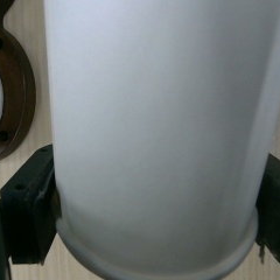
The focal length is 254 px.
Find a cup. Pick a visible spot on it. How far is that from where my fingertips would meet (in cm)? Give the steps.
Where the fingertips would meet: at (148, 156), depth ≈ 11.4 cm
Cup: at (154, 117), depth ≈ 4.6 cm
Forward = object depth - fingertip depth = 4.6 - 11.4 = -6.8 cm
Right of the fingertips ≈ -0.5 cm
Down from the fingertips ≈ -1.2 cm
Total distance = √(forward² + right² + down²) = √((-6.8)² + (-0.5)² + (-1.2)²) = 6.9 cm
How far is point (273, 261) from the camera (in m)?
0.14
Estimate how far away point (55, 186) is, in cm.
6.7
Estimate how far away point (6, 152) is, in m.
0.18
